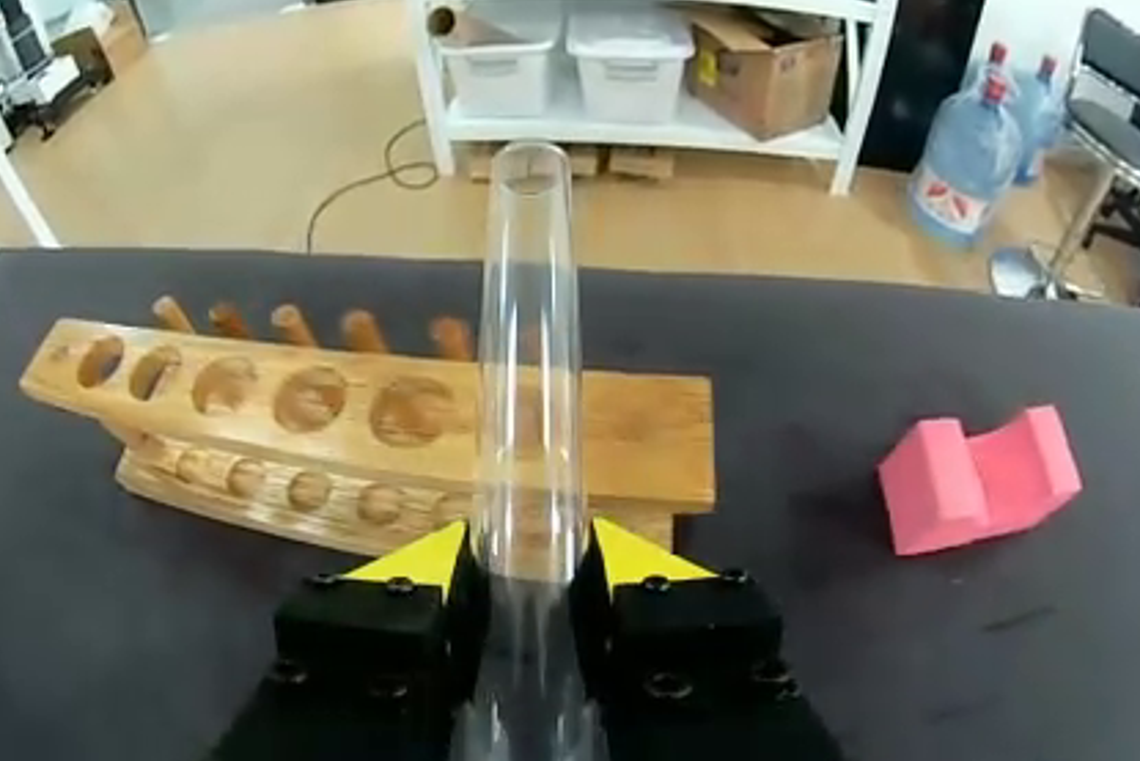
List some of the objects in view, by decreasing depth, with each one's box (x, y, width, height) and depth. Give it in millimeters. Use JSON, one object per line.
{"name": "white metal shelf", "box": [445, 74, 398, 88], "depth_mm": 1437}
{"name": "white plastic bin", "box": [437, 0, 123, 118], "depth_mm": 1408}
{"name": "white plastic bin", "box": [566, 5, 129, 119], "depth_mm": 1294}
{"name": "cardboard box", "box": [684, 8, 159, 132], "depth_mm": 1242}
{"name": "large plastic water bottle", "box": [909, 71, 116, 176], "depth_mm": 1137}
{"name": "pink foam block", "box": [876, 407, 206, 148], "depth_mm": 163}

